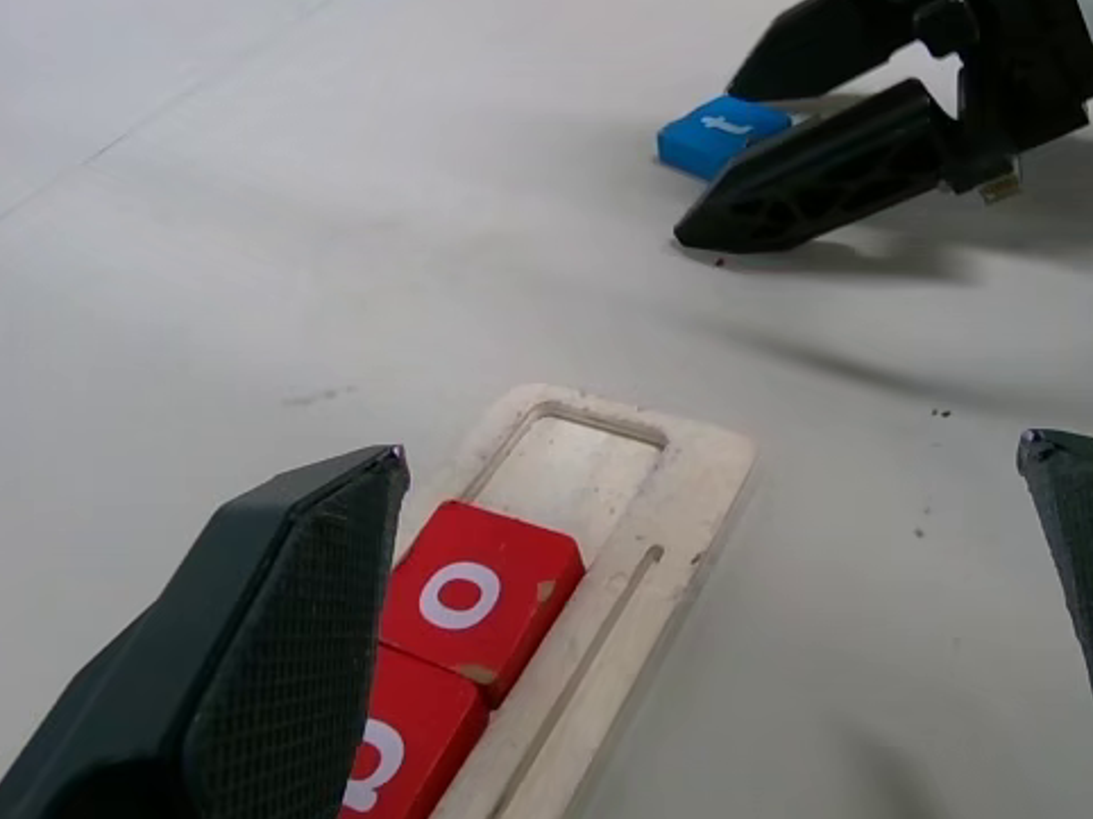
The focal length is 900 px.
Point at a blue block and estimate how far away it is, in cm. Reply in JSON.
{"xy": [724, 125], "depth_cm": 26.6}
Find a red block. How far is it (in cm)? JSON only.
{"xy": [484, 584], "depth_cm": 16.1}
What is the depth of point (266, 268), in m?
0.264
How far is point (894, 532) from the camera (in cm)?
16.9
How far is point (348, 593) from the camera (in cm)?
8.5
